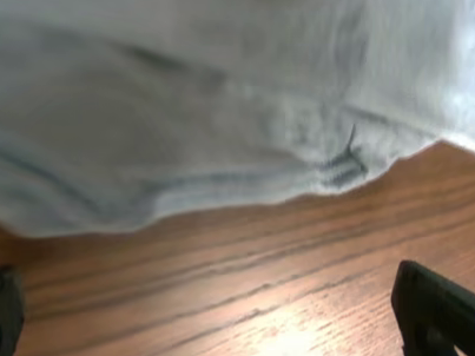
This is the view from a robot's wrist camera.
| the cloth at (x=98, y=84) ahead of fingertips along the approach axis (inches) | 2.4 |
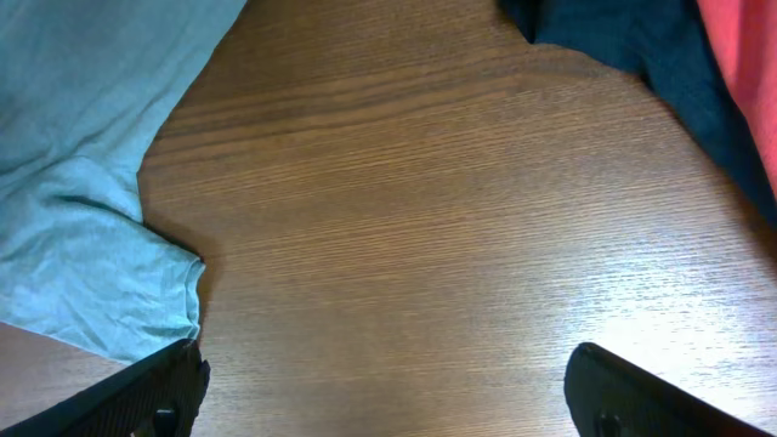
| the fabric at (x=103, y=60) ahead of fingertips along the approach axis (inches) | 8.4 |
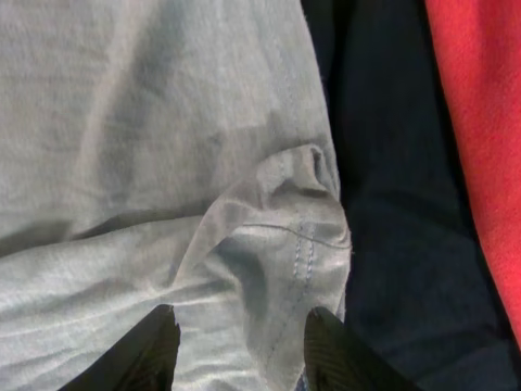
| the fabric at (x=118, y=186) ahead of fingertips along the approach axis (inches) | 3.1 |
